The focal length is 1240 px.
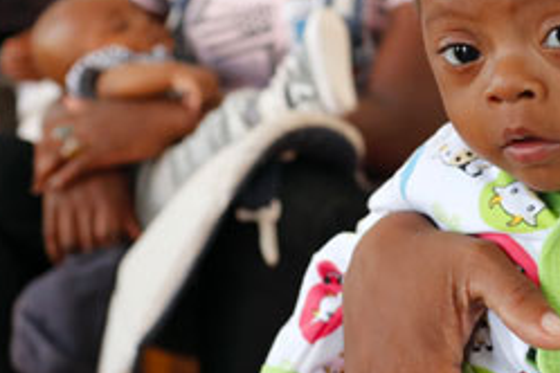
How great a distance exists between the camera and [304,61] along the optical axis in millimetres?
1440

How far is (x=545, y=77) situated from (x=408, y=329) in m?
0.17

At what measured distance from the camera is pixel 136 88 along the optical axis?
1549mm

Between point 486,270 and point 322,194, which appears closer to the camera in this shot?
point 486,270

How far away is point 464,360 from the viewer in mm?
771

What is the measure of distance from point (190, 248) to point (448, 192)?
0.59m

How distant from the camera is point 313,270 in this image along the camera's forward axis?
0.88 metres

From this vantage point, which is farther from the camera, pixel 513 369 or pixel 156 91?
pixel 156 91

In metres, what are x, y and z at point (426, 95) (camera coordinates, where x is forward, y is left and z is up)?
(1.48, -0.17, 0.11)

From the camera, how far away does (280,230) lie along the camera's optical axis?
4.53ft

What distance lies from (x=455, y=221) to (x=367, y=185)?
2.28ft

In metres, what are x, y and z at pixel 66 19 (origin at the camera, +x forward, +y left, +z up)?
(1.72, 0.29, 0.23)

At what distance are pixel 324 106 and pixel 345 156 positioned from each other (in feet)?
0.22

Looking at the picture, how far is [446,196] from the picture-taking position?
0.78 meters

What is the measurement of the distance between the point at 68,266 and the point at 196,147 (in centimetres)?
21

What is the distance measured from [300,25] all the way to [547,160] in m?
0.87

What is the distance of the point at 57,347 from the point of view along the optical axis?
4.70ft

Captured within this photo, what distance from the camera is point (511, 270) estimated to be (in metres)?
0.71

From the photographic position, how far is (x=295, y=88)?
1.45 meters

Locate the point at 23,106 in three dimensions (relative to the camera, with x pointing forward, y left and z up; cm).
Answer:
(232, 47, 15)
